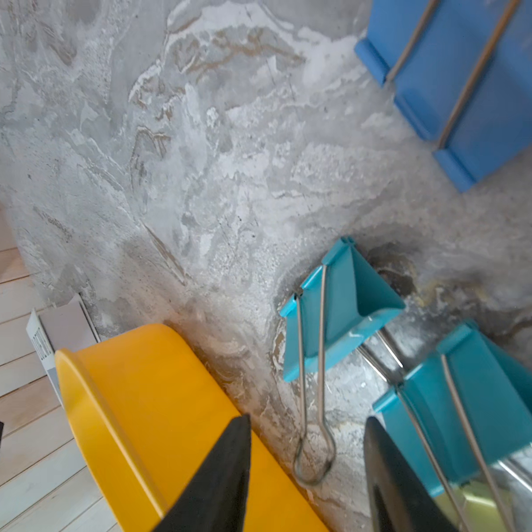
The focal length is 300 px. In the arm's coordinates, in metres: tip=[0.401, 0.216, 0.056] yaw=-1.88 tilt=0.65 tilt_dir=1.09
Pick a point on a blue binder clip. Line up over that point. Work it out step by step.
Blue binder clip: pixel (487, 91)
Spot straight below the gripper: (366, 362)
Offset right in the image ~ 0.031 m
Offset up in the image ~ 0.090 m
Image right, in the arm's axes = (cos(yaw), sin(yaw)) = (cos(-1.88), sin(-1.88)) = (-0.304, -0.953)
Image up, in the arm's axes = (-sin(yaw), cos(yaw)) = (0.953, -0.304)
Move = offset right * image right + offset up * image up = 0.031 * (-0.304, -0.953) + 0.090 * (0.953, -0.304) = (0.076, -0.057) m
Target = tip + move = (0.401, 0.216) + (0.076, -0.057) = (0.477, 0.159) m
Distance to move = sqrt(0.076**2 + (-0.057)**2) = 0.095 m
Lined up to begin with (within 0.02 m)? 0.095 >= 0.02, so no
